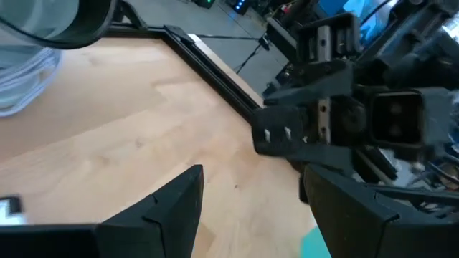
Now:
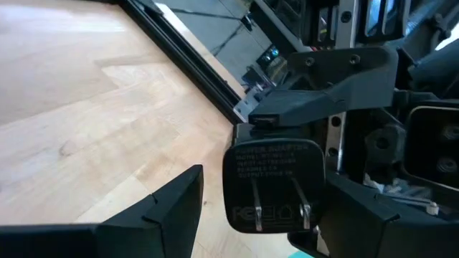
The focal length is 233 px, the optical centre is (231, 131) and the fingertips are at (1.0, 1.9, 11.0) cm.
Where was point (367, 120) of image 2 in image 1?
[343, 106]
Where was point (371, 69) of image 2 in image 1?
[335, 73]
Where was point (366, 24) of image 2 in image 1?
[337, 45]
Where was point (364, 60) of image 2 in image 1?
[333, 68]
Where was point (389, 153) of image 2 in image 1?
[356, 126]
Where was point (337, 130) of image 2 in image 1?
[324, 114]
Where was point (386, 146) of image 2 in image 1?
[355, 121]
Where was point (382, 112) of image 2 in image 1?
[351, 99]
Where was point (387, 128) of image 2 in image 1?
[354, 110]
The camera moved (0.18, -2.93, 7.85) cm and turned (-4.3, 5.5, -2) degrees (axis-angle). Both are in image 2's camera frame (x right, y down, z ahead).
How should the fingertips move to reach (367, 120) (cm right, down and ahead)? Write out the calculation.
Same point in image 1: (343, 106)
Lens distortion: small
With the camera's turn undone = (343, 106) rotated by (4.3, -5.5, 2) degrees = (319, 93)
Parallax in x = 319 - 367 = -48 px
Pixels from centre = 319 - 231 = 88 px
Depth = (focal length × move right - pixels from centre × move ahead) / parallax = (233 × 0.18 - 88 × 7.85) / (-48) = (41.94 - 690.8) / (-48) = -648.86 / (-48) = 13.5 cm
Right of the camera = (x - centre x) × depth / focal length = (367 - 231) × 13.5 / 233 = 7.9 cm
Down from the camera = (y - centre y) × depth / focal length = (120 - 131) × 13.5 / 233 = -0.6 cm
Offset = (right, down, depth) - fingertips = (7.9, -0.6, 13.5) - (1.0, 1.9, 11.0) = (6.9, -2.5, 2.5) cm
Is that point where the fingertips would close? no
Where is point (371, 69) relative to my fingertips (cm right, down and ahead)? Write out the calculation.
Same point in image 1: (335, 73)
Lens distortion: small
With the camera's turn undone = (335, 73) rotated by (4.3, -5.5, 2) degrees = (313, 60)
Parallax in x = 313 - 371 = -58 px
Pixels from centre = 313 - 231 = 82 px
Depth = (focal length × move right - pixels from centre × move ahead) / parallax = (233 × 0.18 - 82 × 7.85) / (-58) = (41.94 - 643.7) / (-58) = -601.76 / (-58) = 10.4 cm
Right of the camera = (x - centre x) × depth / focal length = (371 - 231) × 10.4 / 233 = 6.2 cm
Down from the camera = (y - centre y) × depth / focal length = (69 - 131) × 10.4 / 233 = -2.8 cm
Offset = (right, down, depth) - fingertips = (6.2, -2.8, 10.4) - (1.0, 1.9, 11.0) = (5.2, -4.7, -0.6) cm
Is that point where the fingertips would close? no
